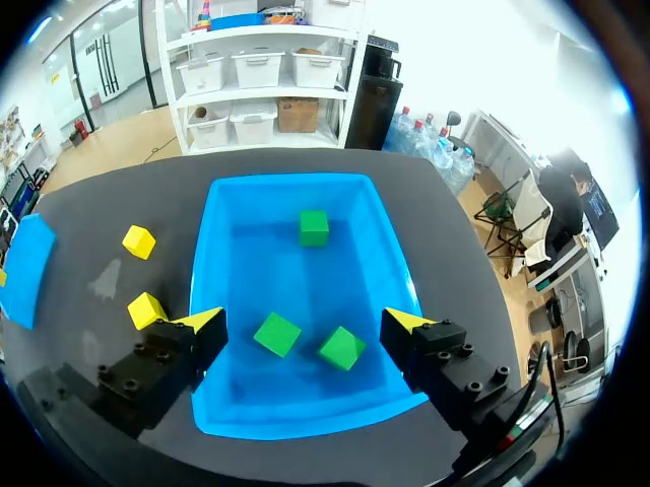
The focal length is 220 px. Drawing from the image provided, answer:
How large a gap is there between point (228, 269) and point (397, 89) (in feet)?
4.921

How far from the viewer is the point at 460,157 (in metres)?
1.106

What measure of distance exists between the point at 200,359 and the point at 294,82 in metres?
1.417

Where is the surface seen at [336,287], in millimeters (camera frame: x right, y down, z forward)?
(26, 54, 223)

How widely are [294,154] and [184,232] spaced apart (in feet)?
0.723

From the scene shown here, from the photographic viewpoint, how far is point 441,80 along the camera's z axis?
1211mm

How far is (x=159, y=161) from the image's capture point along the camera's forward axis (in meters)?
0.325

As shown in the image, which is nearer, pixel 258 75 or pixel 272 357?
pixel 272 357

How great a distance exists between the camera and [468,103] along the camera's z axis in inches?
52.17

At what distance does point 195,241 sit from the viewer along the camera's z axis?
0.241 metres

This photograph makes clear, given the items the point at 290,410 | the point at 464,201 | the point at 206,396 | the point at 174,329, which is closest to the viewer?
the point at 174,329

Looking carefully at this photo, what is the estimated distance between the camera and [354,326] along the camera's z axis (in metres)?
0.201

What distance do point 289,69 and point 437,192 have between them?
1.300m

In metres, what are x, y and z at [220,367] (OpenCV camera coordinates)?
(-0.078, 0.112, 0.147)

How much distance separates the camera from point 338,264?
238 millimetres

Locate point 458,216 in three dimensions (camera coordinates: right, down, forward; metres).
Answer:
(0.257, -0.036, 0.314)

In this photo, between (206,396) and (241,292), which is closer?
(206,396)

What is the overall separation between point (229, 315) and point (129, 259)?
173 millimetres

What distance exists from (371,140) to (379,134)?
80 mm

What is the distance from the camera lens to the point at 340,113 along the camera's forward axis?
129.1 cm

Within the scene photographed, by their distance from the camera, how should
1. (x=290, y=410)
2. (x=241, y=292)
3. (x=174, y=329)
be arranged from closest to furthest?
(x=174, y=329), (x=290, y=410), (x=241, y=292)

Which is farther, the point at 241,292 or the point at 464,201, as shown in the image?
the point at 464,201

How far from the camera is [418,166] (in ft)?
1.249
